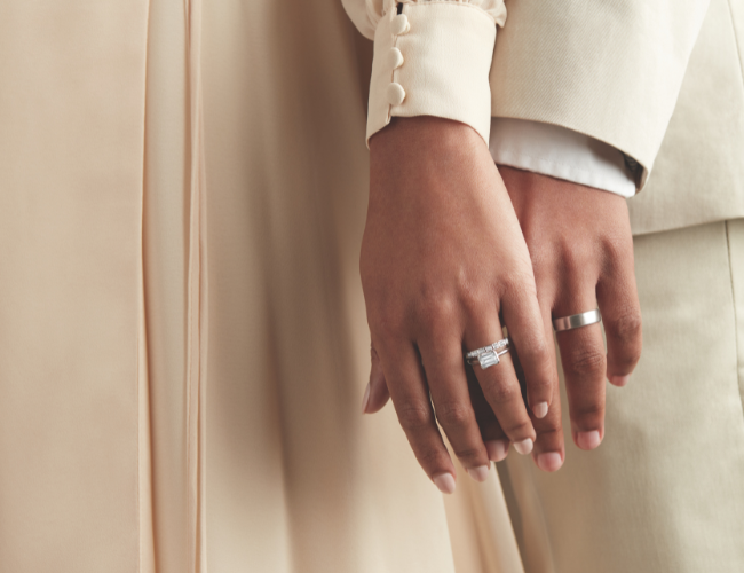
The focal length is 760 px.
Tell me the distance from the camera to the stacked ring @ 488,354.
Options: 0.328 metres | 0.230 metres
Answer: 0.328 metres
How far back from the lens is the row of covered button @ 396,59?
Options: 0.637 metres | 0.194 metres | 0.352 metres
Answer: 0.352 metres
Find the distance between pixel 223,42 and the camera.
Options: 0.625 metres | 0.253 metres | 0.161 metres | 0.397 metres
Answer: 0.397 metres
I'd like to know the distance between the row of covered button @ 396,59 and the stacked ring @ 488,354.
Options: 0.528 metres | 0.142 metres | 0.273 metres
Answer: 0.142 metres
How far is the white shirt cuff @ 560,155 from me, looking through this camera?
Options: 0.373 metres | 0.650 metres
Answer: 0.373 metres
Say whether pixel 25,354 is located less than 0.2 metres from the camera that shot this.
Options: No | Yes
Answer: No
